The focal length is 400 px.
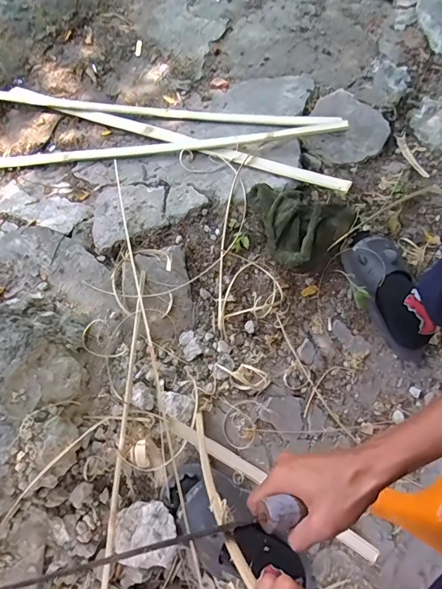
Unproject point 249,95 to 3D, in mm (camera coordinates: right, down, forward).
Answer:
(81, -556, 1114)

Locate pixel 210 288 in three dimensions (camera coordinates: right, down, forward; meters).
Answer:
(-0.022, -0.012, 0.852)

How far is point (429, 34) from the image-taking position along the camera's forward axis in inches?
45.08

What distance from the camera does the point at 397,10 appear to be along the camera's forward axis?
1.232m

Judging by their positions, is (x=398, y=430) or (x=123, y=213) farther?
(x=123, y=213)

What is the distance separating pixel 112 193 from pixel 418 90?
87.7 cm

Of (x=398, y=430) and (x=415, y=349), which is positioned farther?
(x=415, y=349)

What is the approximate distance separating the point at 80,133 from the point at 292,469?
1013 mm

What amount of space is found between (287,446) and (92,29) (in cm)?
133.2

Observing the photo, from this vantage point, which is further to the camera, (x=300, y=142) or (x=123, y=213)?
(x=300, y=142)

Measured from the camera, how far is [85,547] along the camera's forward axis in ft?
2.298

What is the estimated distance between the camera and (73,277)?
2.658 feet

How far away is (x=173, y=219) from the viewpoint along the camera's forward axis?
87.0 centimetres

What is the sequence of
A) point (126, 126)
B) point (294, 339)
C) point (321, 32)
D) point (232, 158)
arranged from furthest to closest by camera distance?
point (321, 32)
point (126, 126)
point (232, 158)
point (294, 339)

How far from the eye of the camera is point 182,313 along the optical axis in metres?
0.822

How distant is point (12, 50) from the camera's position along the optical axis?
1177 millimetres

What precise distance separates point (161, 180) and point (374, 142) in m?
0.545

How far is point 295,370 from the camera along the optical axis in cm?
80.1

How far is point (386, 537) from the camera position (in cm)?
74.8

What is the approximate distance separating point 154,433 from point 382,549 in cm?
47.9

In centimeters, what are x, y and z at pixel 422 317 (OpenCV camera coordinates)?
(37.5, 4.4, 74.2)

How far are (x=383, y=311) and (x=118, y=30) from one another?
116.7cm

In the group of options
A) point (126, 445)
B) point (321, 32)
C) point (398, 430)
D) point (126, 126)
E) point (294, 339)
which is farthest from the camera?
point (321, 32)
